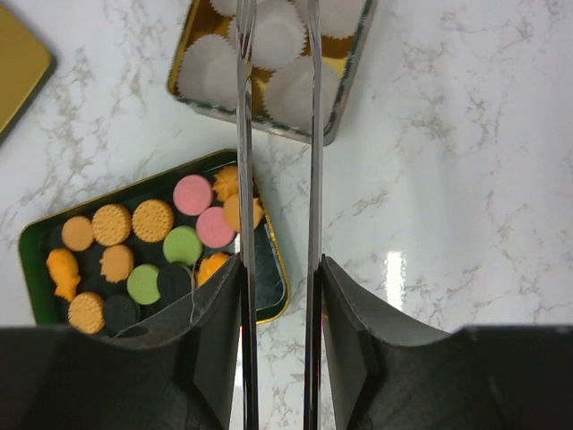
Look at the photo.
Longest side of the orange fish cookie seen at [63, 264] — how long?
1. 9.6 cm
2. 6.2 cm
2
